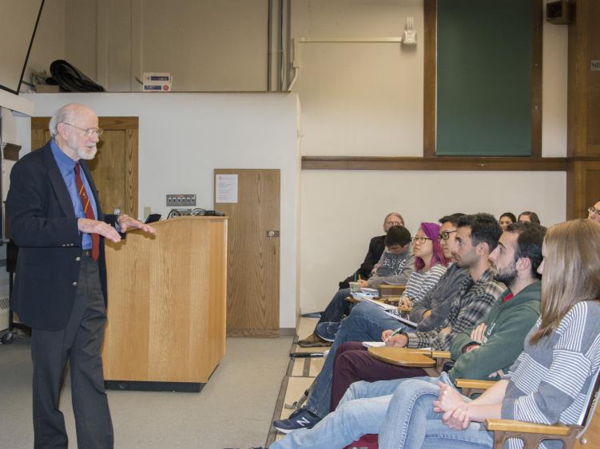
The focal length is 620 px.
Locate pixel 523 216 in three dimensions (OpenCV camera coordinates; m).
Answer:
(2.18, -0.08, 6.12)

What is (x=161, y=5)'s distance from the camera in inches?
295

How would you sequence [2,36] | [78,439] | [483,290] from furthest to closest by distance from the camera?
[2,36]
[483,290]
[78,439]

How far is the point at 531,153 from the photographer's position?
734cm

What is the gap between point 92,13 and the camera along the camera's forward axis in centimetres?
751

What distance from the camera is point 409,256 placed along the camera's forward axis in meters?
5.54

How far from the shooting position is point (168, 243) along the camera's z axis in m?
3.86

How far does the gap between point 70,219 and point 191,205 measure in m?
4.01

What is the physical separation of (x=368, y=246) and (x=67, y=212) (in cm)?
527

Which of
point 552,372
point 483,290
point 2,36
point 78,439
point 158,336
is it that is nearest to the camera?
point 552,372

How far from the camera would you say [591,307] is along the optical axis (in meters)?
1.79

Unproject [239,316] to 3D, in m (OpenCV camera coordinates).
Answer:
(-0.61, 0.92, 6.25)

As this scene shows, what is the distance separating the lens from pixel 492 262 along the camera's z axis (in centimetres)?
275

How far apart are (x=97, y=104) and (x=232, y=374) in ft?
10.6

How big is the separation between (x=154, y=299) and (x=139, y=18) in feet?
15.7

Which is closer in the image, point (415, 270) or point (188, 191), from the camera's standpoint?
point (415, 270)

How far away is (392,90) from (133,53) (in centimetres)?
314

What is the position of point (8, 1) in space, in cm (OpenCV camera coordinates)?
(-281, -214, 598)

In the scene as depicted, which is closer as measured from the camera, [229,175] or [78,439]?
[78,439]

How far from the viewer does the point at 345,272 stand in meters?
7.46

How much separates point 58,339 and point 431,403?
1.39 metres

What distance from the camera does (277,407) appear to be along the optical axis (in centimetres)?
374
